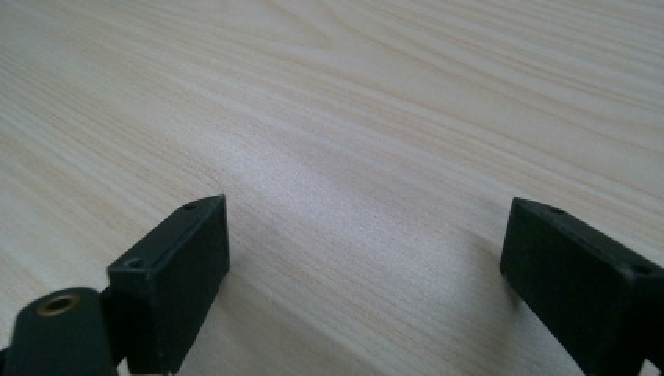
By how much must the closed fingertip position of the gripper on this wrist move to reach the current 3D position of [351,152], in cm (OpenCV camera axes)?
(-0.2, -1.9, 1.0)

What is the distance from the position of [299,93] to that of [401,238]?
0.070 metres

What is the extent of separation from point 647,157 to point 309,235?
0.123 metres

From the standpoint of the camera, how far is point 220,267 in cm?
8.9

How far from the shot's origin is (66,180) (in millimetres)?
116

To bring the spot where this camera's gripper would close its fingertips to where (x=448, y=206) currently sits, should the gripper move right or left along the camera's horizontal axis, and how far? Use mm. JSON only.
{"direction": "right", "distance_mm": 30}

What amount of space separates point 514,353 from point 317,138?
0.294ft

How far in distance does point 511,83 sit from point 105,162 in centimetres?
15.8

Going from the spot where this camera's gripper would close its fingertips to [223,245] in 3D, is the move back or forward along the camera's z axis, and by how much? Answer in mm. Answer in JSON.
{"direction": "back", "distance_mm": 24}

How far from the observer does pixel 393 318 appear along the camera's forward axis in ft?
0.312

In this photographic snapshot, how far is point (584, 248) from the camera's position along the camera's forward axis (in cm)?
6.0

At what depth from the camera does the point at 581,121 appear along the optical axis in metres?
0.129

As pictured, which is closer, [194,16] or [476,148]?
[476,148]

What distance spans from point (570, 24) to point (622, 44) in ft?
0.074

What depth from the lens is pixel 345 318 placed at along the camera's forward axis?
3.74 inches

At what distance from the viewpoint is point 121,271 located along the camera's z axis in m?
0.057

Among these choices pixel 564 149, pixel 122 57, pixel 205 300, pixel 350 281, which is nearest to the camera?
pixel 205 300

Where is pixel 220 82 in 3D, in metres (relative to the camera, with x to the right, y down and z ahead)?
(-0.045, -0.043, 0.138)

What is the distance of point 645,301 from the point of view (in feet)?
0.172

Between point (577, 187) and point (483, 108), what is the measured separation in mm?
43

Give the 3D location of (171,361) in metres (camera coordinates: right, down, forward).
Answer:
(-0.030, 0.032, 0.063)

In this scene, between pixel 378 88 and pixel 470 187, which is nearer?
pixel 470 187

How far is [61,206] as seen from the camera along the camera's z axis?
11.2cm

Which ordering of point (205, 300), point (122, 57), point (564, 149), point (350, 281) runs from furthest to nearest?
point (122, 57) > point (564, 149) > point (350, 281) > point (205, 300)

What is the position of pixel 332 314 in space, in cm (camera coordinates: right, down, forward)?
(0.0, 3.6, 9.6)

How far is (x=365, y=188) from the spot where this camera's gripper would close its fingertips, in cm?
0.7
